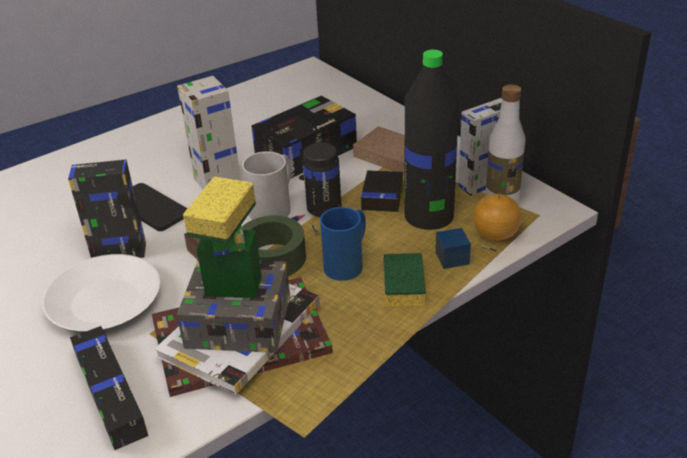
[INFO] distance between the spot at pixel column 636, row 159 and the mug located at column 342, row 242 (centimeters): 199
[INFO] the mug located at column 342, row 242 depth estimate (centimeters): 130
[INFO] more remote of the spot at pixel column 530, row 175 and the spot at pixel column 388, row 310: spot at pixel column 530, row 175
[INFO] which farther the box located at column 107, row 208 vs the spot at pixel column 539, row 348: spot at pixel column 539, row 348
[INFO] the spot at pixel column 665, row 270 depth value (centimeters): 249
